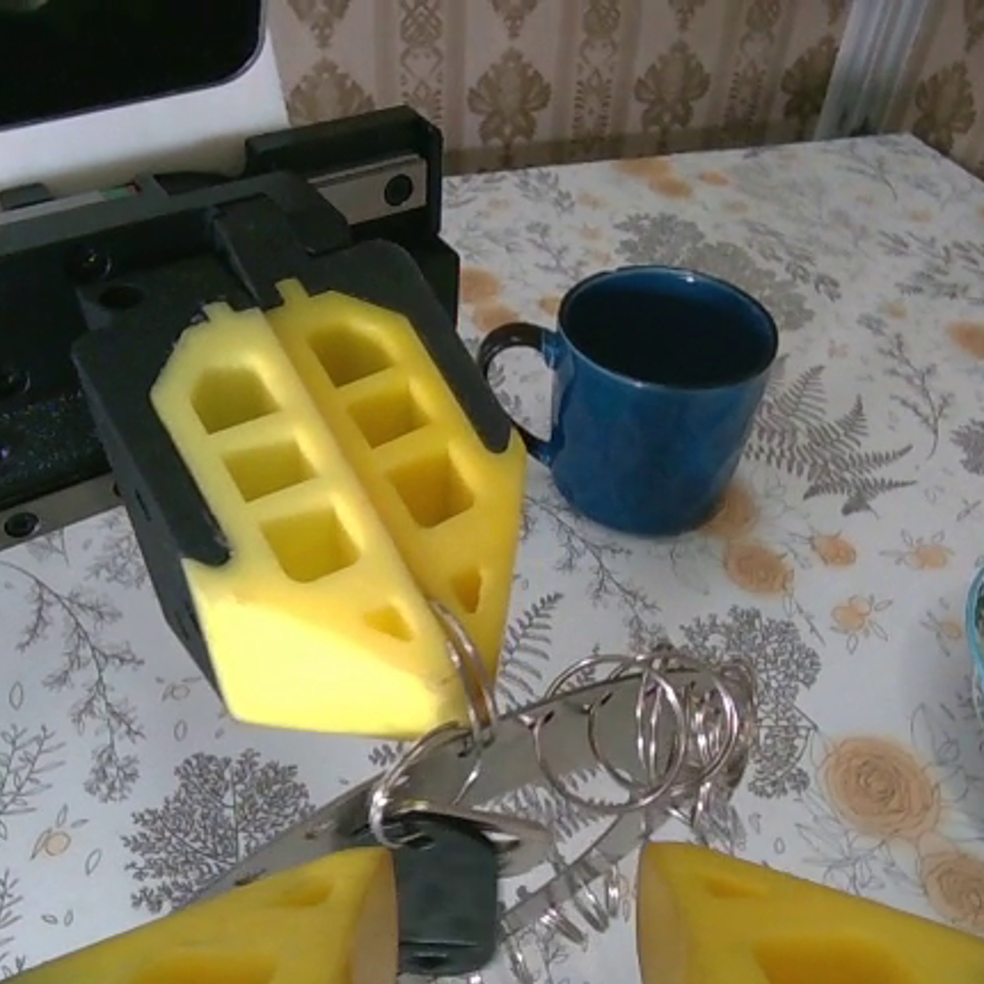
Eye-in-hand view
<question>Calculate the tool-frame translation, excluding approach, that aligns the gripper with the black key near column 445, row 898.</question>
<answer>Left by 0.009 m, down by 0.022 m.</answer>
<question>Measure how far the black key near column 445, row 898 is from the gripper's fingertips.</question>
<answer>0.031 m.</answer>
